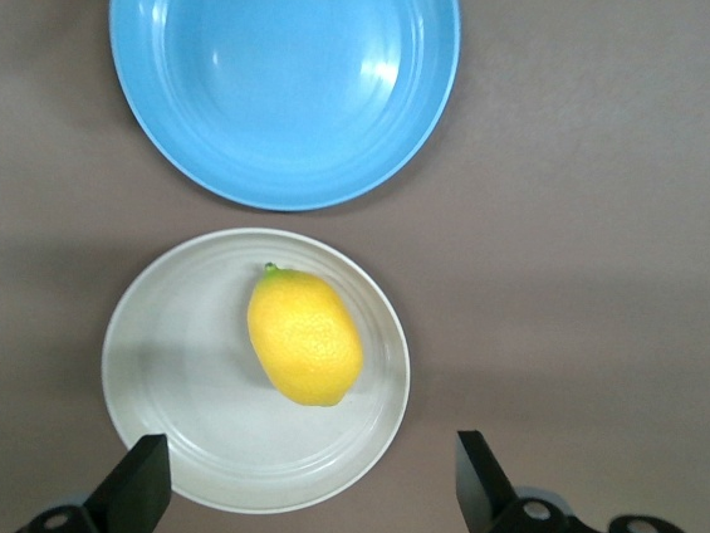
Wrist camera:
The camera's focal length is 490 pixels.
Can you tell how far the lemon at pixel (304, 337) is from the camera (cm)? 27 cm.
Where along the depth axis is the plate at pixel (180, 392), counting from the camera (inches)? 13 in.
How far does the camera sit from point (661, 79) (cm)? 31 cm.
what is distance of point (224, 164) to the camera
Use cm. 29 cm.
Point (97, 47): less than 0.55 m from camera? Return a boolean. True
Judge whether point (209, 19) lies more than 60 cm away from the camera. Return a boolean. False
